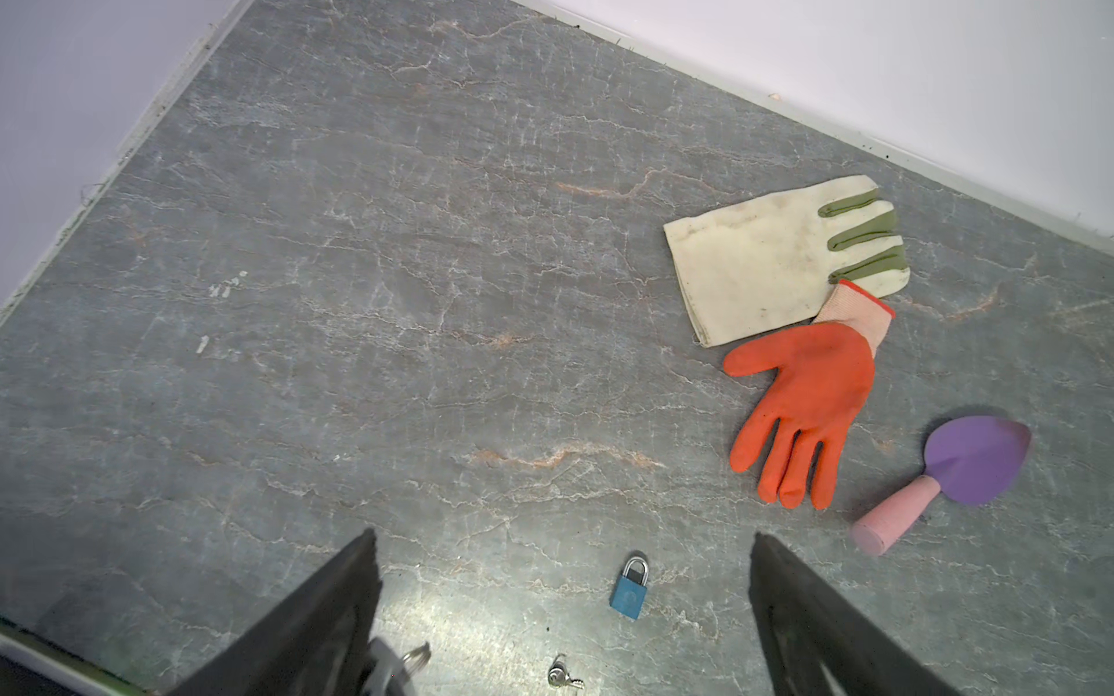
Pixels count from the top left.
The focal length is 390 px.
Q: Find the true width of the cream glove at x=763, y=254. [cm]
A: 13.0
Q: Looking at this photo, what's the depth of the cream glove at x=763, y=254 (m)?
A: 0.404
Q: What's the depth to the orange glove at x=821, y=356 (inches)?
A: 14.6
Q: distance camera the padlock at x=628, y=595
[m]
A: 0.323
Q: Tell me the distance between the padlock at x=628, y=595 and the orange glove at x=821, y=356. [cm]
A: 26.9
